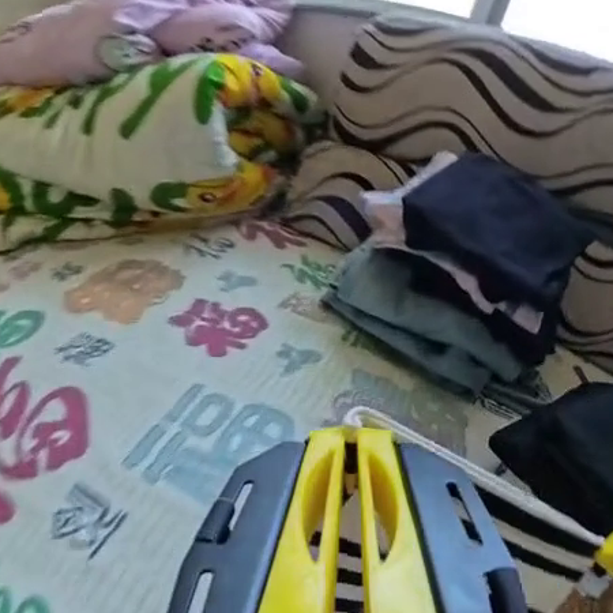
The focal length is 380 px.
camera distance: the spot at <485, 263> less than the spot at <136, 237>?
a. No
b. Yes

b. Yes

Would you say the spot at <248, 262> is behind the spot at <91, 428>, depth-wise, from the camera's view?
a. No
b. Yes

b. Yes

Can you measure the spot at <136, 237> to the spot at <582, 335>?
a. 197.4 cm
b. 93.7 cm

b. 93.7 cm

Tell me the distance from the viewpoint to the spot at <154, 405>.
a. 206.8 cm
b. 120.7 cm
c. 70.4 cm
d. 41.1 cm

d. 41.1 cm

